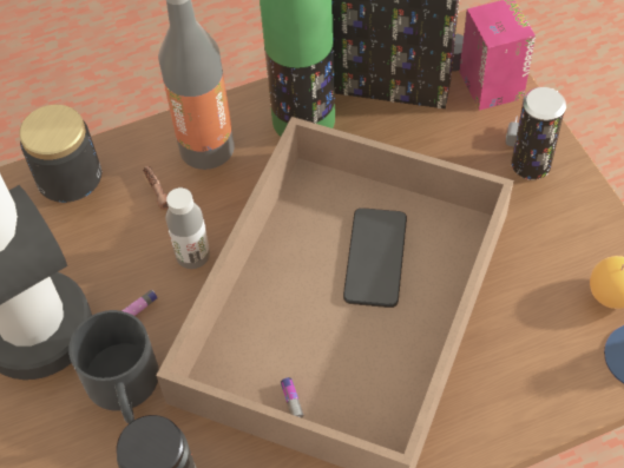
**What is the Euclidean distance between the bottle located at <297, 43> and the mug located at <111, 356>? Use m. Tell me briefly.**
Straight line: 0.44 metres.

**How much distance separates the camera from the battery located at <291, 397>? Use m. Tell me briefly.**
Somewhere near 1.26 metres.

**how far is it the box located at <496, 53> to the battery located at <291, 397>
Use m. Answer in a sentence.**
It's about 0.53 metres.

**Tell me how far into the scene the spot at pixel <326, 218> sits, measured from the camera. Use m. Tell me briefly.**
Roughly 1.41 metres from the viewpoint.

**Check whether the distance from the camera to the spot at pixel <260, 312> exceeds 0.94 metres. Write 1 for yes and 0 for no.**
1

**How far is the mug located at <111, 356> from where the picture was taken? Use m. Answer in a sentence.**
It's about 1.31 metres away.

